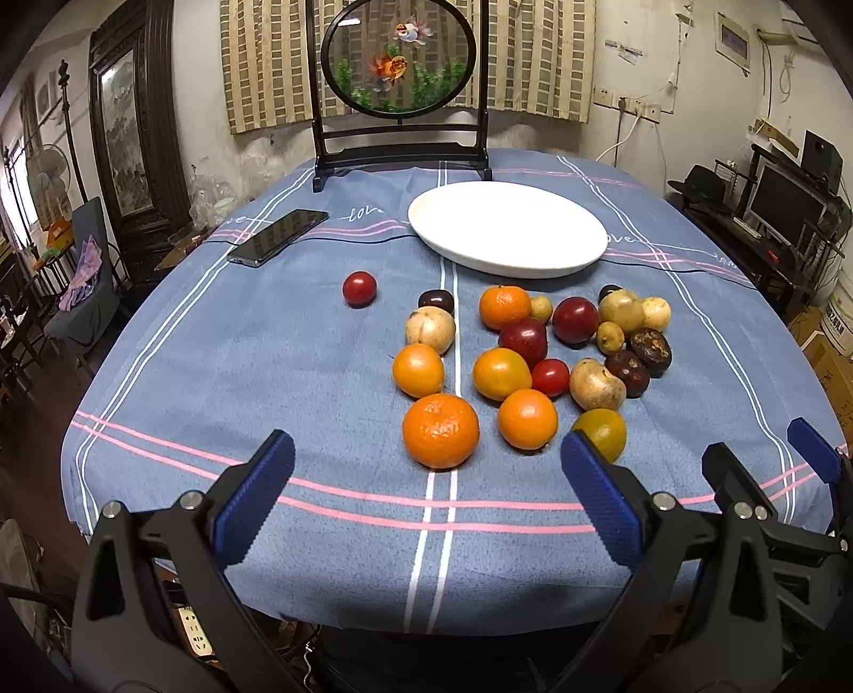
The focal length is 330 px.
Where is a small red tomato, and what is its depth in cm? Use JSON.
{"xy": [360, 287], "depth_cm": 29.8}
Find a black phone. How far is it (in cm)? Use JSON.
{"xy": [286, 230], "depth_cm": 42.7}
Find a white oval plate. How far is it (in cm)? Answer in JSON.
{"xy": [507, 230], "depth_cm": 41.2}
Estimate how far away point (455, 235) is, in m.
0.397
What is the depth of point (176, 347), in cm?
26.7
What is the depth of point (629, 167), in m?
1.092
